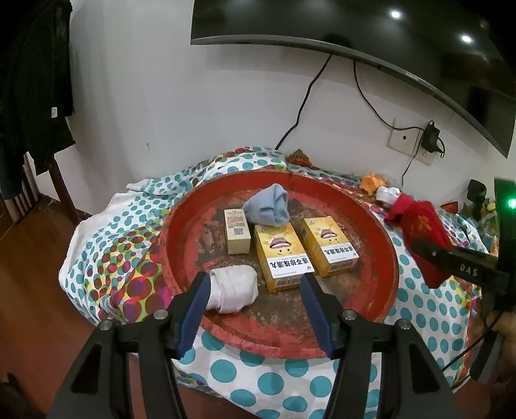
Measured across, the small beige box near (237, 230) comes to 3.0cm.
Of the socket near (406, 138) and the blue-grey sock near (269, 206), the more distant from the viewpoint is the socket.
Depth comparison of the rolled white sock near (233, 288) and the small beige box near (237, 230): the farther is the small beige box.
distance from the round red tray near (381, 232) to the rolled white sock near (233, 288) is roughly 23.9cm
